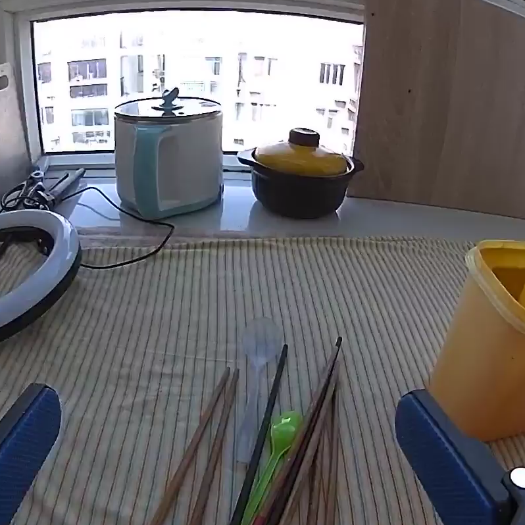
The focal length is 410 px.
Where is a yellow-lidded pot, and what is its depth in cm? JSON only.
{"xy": [300, 154], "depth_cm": 57.3}
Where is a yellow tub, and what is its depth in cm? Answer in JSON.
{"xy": [520, 318], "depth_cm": 20.5}
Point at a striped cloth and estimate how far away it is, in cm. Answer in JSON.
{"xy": [136, 345], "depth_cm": 37.0}
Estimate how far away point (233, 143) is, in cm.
76.0
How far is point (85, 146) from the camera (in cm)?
76.2
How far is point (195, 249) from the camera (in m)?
0.511
